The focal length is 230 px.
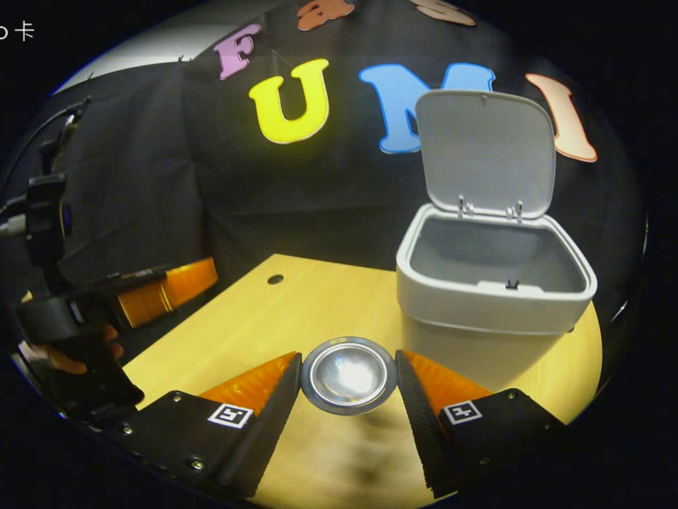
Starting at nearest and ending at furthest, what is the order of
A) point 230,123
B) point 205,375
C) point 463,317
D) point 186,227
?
point 463,317
point 205,375
point 230,123
point 186,227

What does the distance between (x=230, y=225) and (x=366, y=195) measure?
20.64 inches

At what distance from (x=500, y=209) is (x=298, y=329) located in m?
0.467

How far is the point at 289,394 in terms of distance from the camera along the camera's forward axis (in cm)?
10.1

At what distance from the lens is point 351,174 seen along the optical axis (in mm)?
568

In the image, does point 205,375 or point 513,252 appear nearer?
point 513,252

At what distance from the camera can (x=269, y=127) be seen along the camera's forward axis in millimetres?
541

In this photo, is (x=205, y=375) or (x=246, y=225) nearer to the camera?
(x=205, y=375)

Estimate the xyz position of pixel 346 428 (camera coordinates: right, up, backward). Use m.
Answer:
(0.006, -0.311, -0.256)

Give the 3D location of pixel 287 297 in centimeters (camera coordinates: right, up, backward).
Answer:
(-14.0, -13.1, -58.3)

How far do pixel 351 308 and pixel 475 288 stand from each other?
39.6 cm

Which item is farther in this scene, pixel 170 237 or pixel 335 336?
pixel 170 237

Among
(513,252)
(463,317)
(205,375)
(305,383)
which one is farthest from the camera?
(205,375)

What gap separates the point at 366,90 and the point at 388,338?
655 millimetres

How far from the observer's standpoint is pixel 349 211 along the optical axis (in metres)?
0.631

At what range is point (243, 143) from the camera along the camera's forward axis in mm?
600

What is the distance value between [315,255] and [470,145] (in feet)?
2.059

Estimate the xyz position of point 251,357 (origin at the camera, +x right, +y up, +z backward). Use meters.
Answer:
(-0.192, -0.247, -0.411)

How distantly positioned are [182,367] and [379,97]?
2.889 feet

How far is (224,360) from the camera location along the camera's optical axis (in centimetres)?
40.4

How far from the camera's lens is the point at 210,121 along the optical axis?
0.549 m

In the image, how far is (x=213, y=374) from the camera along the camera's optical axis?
36.8 cm

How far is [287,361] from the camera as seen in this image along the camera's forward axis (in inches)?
4.91
